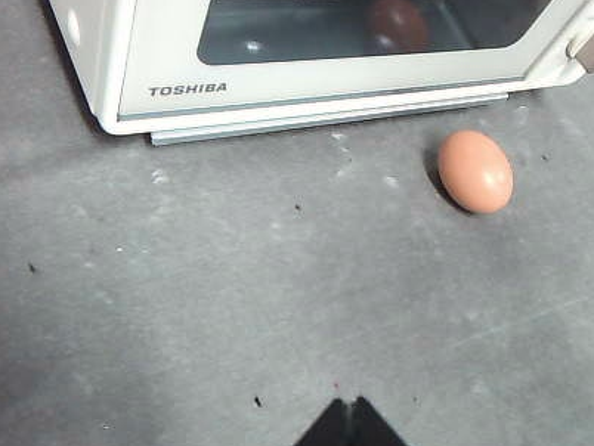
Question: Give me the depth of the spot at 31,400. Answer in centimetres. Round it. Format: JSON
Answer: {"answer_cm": 30}

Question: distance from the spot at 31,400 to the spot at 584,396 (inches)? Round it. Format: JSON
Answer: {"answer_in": 12}

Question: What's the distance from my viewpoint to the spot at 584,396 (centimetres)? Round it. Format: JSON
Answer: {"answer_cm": 39}

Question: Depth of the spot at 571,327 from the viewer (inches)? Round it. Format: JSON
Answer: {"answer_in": 17}

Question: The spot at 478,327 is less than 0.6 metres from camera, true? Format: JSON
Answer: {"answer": true}

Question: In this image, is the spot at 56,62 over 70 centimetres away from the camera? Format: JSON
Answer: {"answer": false}

